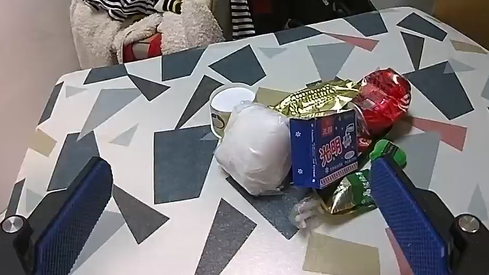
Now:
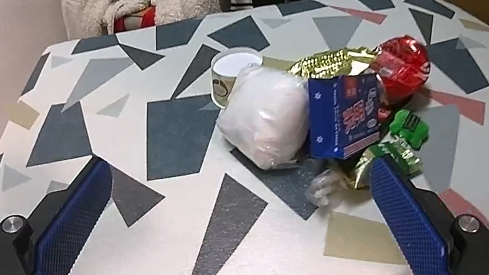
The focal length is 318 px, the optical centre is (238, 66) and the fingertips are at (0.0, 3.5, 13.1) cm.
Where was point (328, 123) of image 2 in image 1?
[306, 157]
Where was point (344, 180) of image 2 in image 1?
[322, 206]
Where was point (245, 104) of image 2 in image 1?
[237, 139]
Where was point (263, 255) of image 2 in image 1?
[252, 269]
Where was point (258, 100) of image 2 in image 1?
[248, 136]
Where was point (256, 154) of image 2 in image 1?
[246, 183]
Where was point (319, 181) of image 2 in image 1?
[299, 207]
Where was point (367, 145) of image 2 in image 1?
[344, 174]
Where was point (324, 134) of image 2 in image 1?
[303, 167]
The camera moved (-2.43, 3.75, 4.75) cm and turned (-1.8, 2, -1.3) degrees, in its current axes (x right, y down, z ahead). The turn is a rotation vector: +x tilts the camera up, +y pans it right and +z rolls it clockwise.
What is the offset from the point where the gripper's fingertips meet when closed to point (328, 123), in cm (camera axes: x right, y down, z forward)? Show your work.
Match in image 1: (306, 157)
Lens distortion: small
With the camera's turn undone = (306, 157) rotated by (1.8, -2, 1.3) degrees = (292, 147)
Shift in x = 292 − 328 = -36 px
Pixels from centre = 292 − 238 = 54 px
Depth = (focal length × move right − pixels from centre × move ahead) ÷ shift = (318 × (-2.43) − 54 × 4.75) ÷ (-36) = (-772.74 − 256.5) ÷ (-36) = -1029.24 ÷ (-36) = 28.6 cm
Right of the camera ≈ 8.4 cm
Down from the camera ≈ 5.3 cm
Offset = (right, down, depth) − fingertips = (8.4, 5.3, 28.6) − (0.0, 3.5, 13.1) = (8.4, 1.8, 15.5) cm
Between the fingers? no
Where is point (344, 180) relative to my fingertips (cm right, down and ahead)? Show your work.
Match in image 1: (322, 206)
Lens distortion: large, but it mostly cancels out here
With the camera's turn undone = (322, 206) rotated by (1.8, -2, 1.3) degrees = (306, 195)
Shift in x = 306 − 344 = -38 px
Pixels from centre = 306 − 238 = 68 px
Depth = (focal length × move right − pixels from centre × move ahead) ÷ shift = (318 × (-2.43) − 68 × 4.75) ÷ (-38) = (-772.74 − 323) ÷ (-38) = -1095.74 ÷ (-38) = 28.8 cm
Right of the camera ≈ 10.6 cm
Down from the camera ≈ 11.3 cm
Offset = (right, down, depth) − fingertips = (10.6, 11.3, 28.8) − (0.0, 3.5, 13.1) = (10.6, 7.8, 15.7) cm
Between the fingers? no
